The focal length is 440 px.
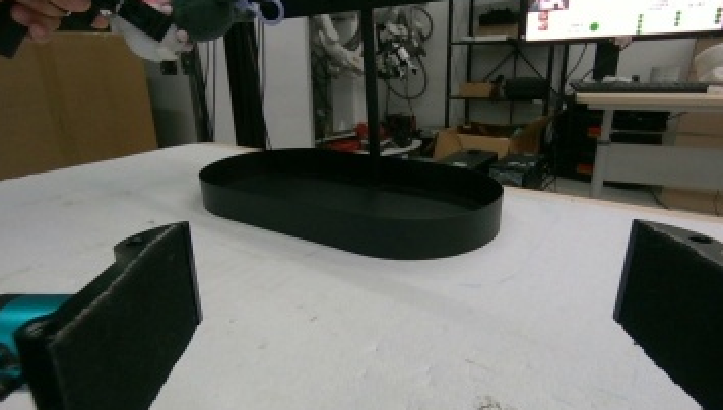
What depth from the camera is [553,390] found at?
7.21 inches

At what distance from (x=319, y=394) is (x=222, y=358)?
5.6 centimetres

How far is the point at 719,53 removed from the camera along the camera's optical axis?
137.9 centimetres

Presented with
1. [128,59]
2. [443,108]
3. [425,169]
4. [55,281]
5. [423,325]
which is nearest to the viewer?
[423,325]

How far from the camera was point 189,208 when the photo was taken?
421 millimetres

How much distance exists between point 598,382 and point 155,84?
2558mm

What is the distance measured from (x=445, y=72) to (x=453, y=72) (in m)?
0.075

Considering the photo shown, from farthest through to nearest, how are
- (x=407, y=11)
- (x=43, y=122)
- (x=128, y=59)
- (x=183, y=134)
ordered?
(x=407, y=11)
(x=183, y=134)
(x=128, y=59)
(x=43, y=122)

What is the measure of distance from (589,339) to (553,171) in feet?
9.191

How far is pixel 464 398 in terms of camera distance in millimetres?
181

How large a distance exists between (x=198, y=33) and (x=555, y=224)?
363 mm

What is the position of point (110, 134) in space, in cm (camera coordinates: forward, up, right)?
(193.4, 30.7, -110.0)

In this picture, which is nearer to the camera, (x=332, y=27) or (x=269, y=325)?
(x=269, y=325)

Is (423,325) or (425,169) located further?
(425,169)

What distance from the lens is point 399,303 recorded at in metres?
0.253

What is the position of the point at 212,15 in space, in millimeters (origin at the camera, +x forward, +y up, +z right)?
(411, 175, -137)

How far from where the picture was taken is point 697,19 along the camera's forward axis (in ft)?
4.505

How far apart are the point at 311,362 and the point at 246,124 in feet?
4.736

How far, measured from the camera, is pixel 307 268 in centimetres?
29.6

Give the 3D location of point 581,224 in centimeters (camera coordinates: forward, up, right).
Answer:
(35.7, -1.6, 17.9)

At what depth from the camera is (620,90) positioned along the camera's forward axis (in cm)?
132.9

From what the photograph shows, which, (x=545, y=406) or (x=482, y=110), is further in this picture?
(x=482, y=110)

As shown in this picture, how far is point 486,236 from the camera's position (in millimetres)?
321
